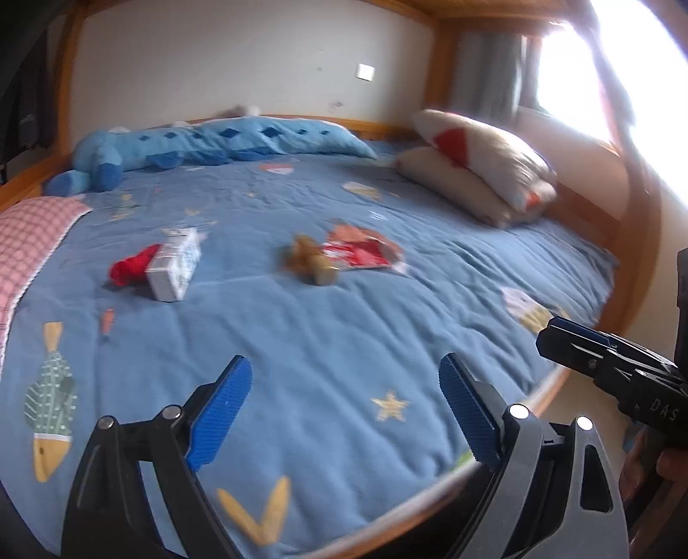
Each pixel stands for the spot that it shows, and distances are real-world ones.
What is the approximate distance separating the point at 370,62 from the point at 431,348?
1.482 metres

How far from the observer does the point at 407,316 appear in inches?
13.25

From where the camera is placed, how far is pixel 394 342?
0.995ft

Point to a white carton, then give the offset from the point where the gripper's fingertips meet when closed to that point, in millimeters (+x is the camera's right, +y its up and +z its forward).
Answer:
(176, 265), offset (-213, 63, 154)

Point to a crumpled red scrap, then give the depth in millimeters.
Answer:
(129, 269), 278 millimeters

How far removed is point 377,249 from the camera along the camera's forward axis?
17.77 inches

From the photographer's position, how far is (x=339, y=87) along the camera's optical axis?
108.5 cm

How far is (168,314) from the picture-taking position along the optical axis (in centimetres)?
27.4

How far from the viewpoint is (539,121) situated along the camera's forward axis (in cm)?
80.7

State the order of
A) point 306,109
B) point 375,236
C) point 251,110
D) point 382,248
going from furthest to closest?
point 306,109
point 251,110
point 375,236
point 382,248

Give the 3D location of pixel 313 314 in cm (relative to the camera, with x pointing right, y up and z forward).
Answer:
(-3.9, -3.3, 31.4)

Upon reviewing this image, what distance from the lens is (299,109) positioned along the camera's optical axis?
107.7 cm

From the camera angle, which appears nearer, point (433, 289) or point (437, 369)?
point (437, 369)

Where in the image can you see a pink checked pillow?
[30,241]

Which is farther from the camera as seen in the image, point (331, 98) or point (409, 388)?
point (331, 98)

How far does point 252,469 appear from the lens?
0.552 feet

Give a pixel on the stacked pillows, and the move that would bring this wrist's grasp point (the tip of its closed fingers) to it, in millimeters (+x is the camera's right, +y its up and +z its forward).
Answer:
(481, 172), offset (428, 398, 571)

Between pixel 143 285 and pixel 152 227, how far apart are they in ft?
0.769

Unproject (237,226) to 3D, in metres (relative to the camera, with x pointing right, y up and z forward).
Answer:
(-0.213, 0.120, 0.481)

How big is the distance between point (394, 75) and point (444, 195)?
3.072 feet

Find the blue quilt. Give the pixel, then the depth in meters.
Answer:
(344, 327), 0.307 meters

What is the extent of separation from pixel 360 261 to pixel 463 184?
1.872 ft

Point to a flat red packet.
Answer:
[360,252]
